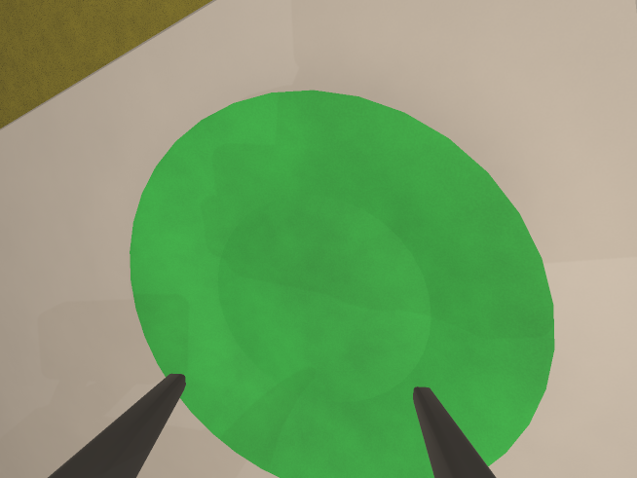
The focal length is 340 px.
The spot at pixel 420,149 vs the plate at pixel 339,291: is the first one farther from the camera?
no

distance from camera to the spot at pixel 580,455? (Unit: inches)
6.6 in

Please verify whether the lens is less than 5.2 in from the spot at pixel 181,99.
no

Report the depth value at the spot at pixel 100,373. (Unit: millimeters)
284 mm

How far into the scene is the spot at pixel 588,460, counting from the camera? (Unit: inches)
6.6 in

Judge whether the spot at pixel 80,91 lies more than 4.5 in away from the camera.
yes

